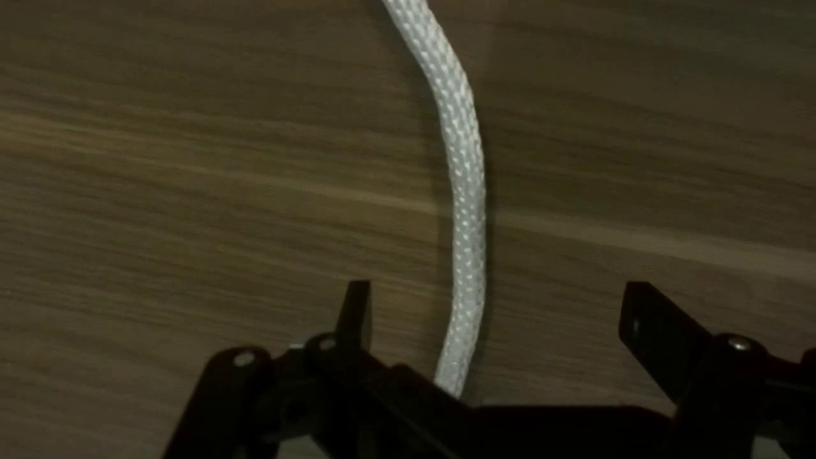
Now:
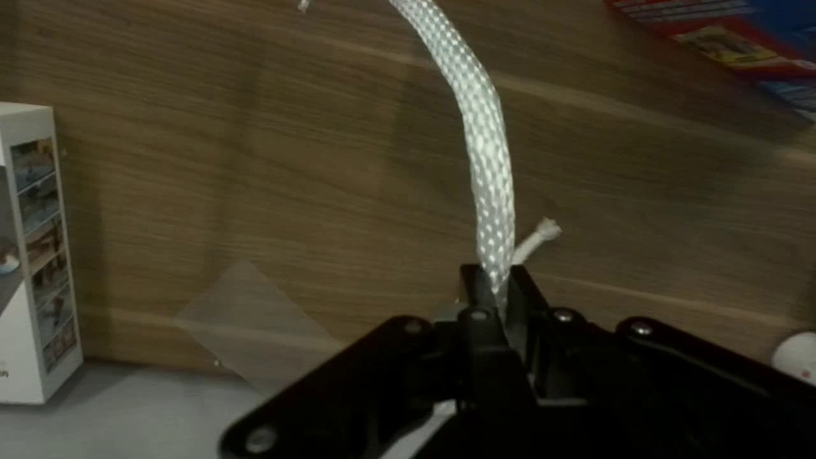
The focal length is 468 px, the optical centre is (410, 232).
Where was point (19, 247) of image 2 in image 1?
out of view
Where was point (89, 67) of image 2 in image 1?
out of view
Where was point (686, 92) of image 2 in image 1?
out of view
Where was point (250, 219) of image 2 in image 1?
out of view
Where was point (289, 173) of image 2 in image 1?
hidden
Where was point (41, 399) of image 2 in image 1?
out of view
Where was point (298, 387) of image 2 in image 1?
on the gripper
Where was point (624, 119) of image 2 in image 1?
out of view
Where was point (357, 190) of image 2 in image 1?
hidden
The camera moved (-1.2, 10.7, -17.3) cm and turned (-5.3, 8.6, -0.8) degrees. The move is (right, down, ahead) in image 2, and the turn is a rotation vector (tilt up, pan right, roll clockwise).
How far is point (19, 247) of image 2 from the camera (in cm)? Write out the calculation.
In image 1: out of view, so can't triangulate
Depth ≈ 33.4 cm
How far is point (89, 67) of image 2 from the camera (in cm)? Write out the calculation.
In image 1: out of view, so can't triangulate
Depth ≈ 34.5 cm
